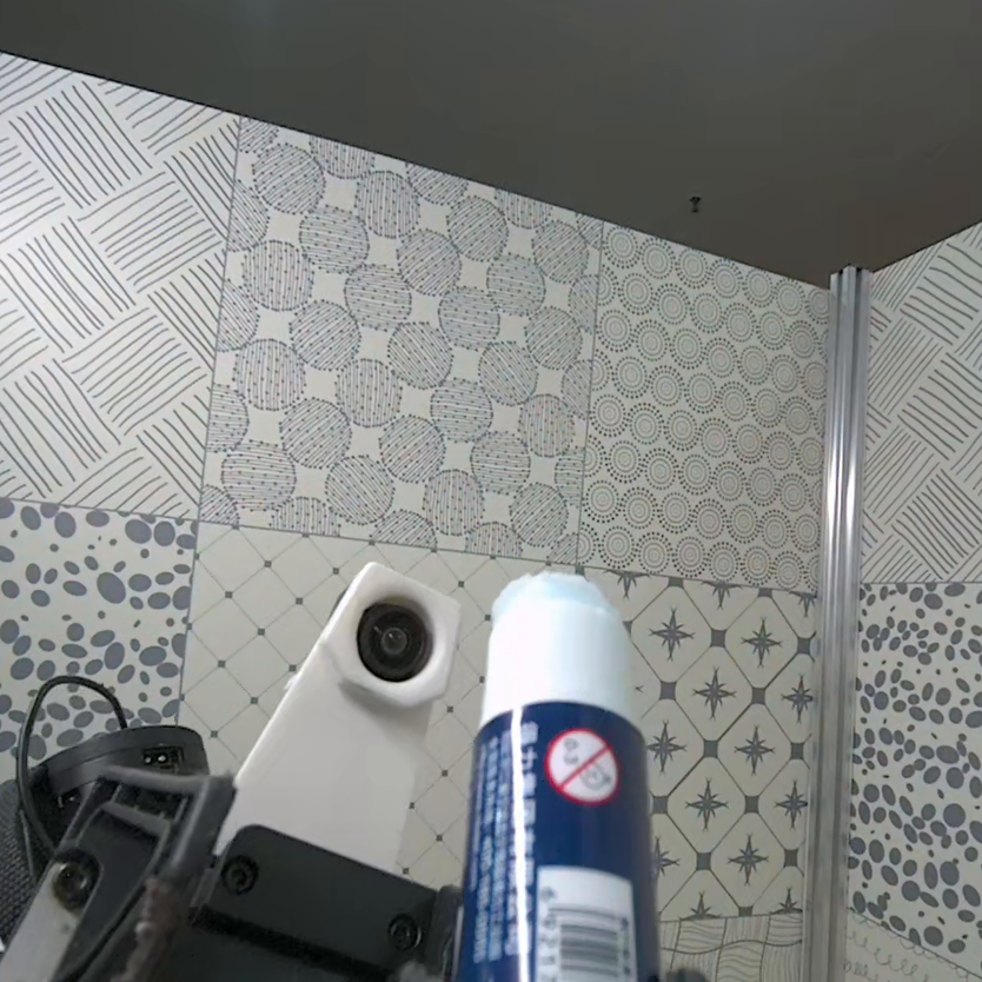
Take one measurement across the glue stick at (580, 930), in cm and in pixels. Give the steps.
Actual span: about 2.1 cm
Opposite edges: (462, 932), (655, 930)
Span in pixels = sqrt((655 - 462)^2 + (932 - 930)^2) = 193 px
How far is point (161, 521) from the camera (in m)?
0.662
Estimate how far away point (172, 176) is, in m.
0.669
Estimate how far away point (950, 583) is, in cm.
78.2
